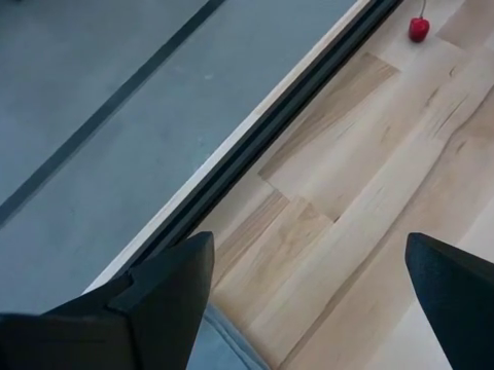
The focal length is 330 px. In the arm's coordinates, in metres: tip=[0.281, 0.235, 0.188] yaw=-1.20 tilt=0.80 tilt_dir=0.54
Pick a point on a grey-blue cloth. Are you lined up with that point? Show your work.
Grey-blue cloth: at (221, 350)
Going straight down, the gripper lands at: (333, 303)
Offset right in the image: about -0.090 m
Offset up in the image: about -0.035 m
Image right, in the arm's axes = (cos(yaw), sin(yaw)) = (cos(-1.20), sin(-1.20)) = (0.362, -0.932)
Image up, in the arm's axes = (-sin(yaw), cos(yaw)) = (0.932, 0.362)
Move = offset right * image right + offset up * image up = -0.090 * (0.362, -0.932) + (-0.035) * (0.932, 0.362) = (-0.065, 0.071) m
Goal = tip + move = (0.281, 0.235) + (-0.065, 0.071) = (0.216, 0.306) m
Distance to move = sqrt((-0.065)^2 + 0.071^2) = 0.096 m
Lined up (within 0.02 m)? 0.096 >= 0.02, so no
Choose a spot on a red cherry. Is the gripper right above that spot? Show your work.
Red cherry: at (418, 29)
Going straight down, the gripper lands at: (333, 303)
Offset right in the image: about 0.103 m
Offset up in the image: about 0.253 m
Image right, in the arm's axes = (cos(yaw), sin(yaw)) = (cos(-1.20), sin(-1.20)) = (0.362, -0.932)
Image up, in the arm's axes = (-sin(yaw), cos(yaw)) = (0.932, 0.362)
Move = offset right * image right + offset up * image up = 0.103 * (0.362, -0.932) + 0.253 * (0.932, 0.362) = (0.273, -0.004) m
Goal = tip + move = (0.281, 0.235) + (0.273, -0.004) = (0.554, 0.231) m
Distance to move = sqrt(0.273^2 + (-0.004)^2) = 0.273 m
Lined up (within 0.02 m)? 0.273 >= 0.02, so no
